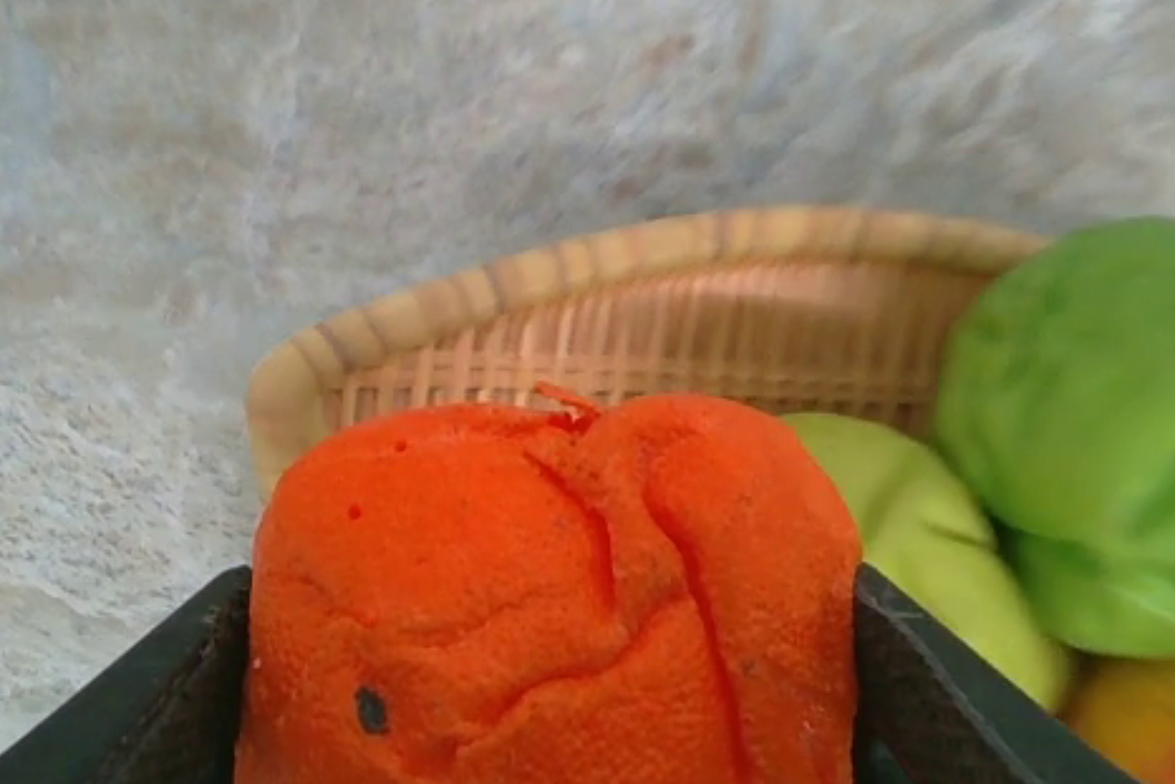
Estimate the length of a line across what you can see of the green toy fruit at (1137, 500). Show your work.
Physical size: about 7.0 cm
Edges: (1137, 220), (1137, 656)
Size in the image = 656 - 220 = 436 px
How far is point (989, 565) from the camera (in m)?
0.15
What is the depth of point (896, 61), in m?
0.23
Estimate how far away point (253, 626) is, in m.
0.08
